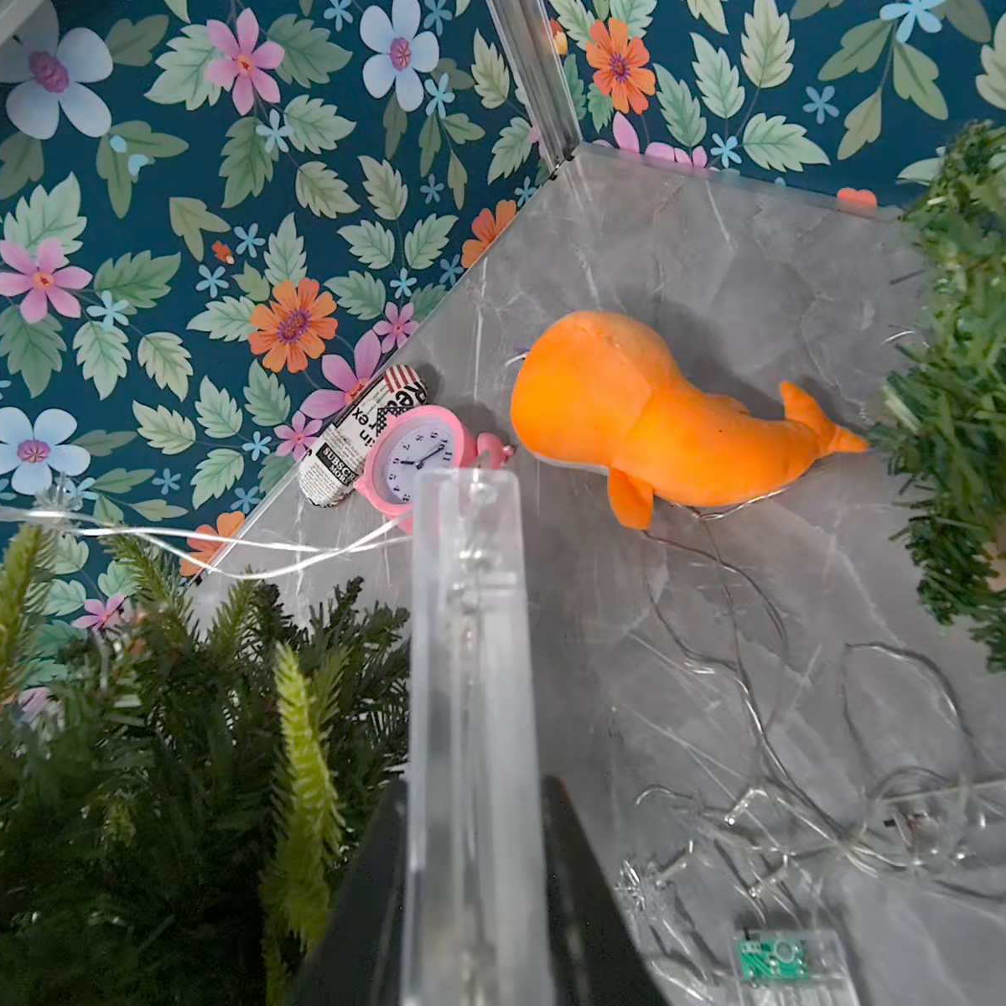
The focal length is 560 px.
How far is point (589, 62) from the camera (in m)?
0.558
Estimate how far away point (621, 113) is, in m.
0.575
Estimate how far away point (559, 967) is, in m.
0.068
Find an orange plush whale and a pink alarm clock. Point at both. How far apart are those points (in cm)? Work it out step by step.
Orange plush whale: pixel (609, 410), depth ~ 37.4 cm
Pink alarm clock: pixel (424, 442), depth ~ 51.6 cm
Gap across the image ~ 13.0 cm
Depth gap = 51.6 - 37.4 = 14.2 cm
Distance = sqrt(gap across the image**2 + depth gap**2) = sqrt(13.0**2 + 14.2**2) = 19.3 cm
